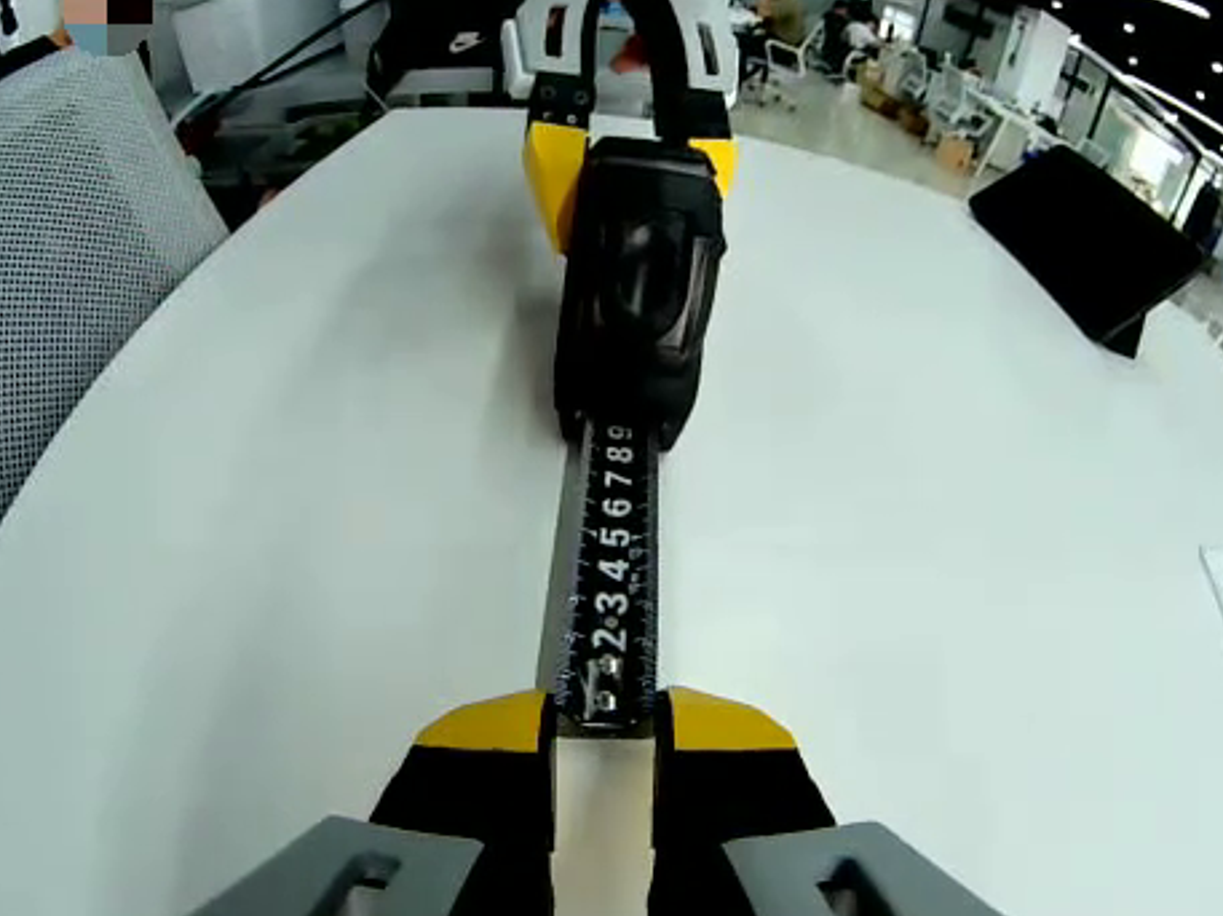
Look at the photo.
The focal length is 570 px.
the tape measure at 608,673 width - 2.1 centimeters
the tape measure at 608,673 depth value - 11.9 centimeters
